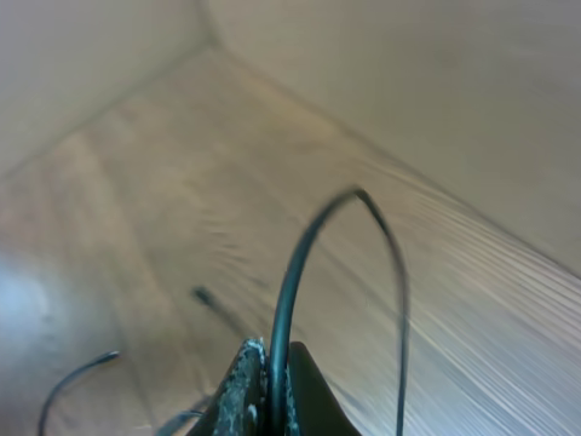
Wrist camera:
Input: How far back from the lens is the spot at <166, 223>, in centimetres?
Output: 63.1 centimetres
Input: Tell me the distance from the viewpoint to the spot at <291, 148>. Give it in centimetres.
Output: 65.9 centimetres
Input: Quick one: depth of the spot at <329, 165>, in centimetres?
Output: 61.2 centimetres
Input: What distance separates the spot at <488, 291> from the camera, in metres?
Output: 0.432 metres
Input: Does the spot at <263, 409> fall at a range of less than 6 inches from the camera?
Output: yes
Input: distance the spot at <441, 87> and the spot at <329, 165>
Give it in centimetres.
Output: 22.6 centimetres
